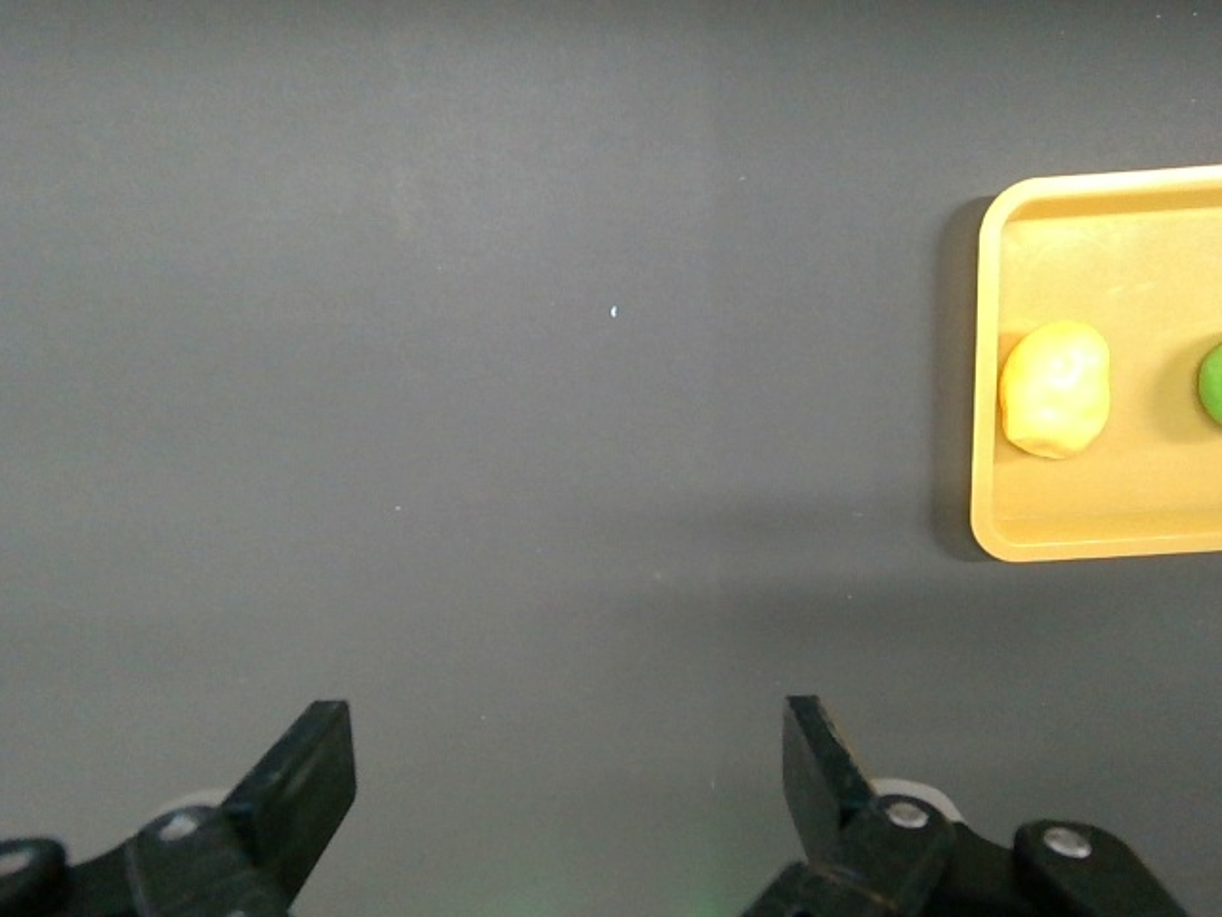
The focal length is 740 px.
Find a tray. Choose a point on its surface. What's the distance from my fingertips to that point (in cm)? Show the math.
Where the fingertips would meet: at (570, 746), depth ≈ 16.4 cm
Tray: at (1117, 253), depth ≈ 51.1 cm
Ahead = object depth - fingertip depth = 51.1 - 16.4 = 34.7 cm
Right of the fingertips ≈ 36.0 cm
Down from the fingertips ≈ -21.1 cm
Distance = √(ahead² + right² + down²) = √(34.7² + 36.0² + (-21.1)²) = 54.3 cm
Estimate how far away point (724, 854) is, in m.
0.614
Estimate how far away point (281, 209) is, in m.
0.518
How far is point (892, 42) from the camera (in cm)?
48.9
